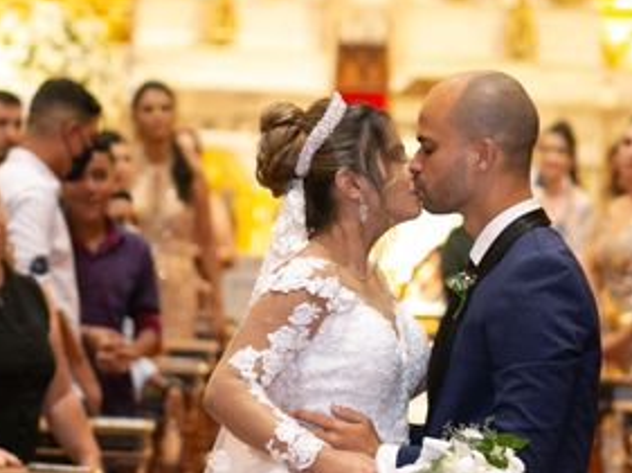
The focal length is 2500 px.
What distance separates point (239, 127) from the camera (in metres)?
16.7

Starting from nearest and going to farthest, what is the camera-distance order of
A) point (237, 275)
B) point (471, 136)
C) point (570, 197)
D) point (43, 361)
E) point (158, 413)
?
1. point (471, 136)
2. point (43, 361)
3. point (158, 413)
4. point (570, 197)
5. point (237, 275)

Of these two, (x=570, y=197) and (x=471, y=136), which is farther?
(x=570, y=197)

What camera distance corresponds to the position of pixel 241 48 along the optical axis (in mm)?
16990

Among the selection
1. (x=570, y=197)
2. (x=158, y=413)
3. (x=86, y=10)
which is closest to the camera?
(x=158, y=413)

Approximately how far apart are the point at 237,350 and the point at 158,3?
12.6 metres

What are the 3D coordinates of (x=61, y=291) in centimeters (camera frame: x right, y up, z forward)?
(-79, -17, 775)

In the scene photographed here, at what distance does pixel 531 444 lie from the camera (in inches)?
167

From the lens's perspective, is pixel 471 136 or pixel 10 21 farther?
pixel 10 21

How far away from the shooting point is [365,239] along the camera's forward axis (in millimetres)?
4839

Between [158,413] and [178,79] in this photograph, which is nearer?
[158,413]

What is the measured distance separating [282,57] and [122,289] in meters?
8.61

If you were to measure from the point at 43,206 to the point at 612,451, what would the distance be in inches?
136

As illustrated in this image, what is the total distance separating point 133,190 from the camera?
10475mm

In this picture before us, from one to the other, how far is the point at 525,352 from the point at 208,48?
502 inches

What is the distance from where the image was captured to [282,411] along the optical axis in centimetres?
469

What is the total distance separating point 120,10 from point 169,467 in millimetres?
7340

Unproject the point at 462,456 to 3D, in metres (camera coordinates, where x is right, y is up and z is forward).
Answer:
(0.24, -0.36, 4.10)

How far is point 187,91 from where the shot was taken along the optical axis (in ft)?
54.7

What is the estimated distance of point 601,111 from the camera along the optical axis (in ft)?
54.7

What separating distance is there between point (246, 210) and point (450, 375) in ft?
39.8

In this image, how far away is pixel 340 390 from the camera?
4.74 metres

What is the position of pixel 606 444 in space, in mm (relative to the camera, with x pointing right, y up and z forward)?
(1200, -860, 10305)
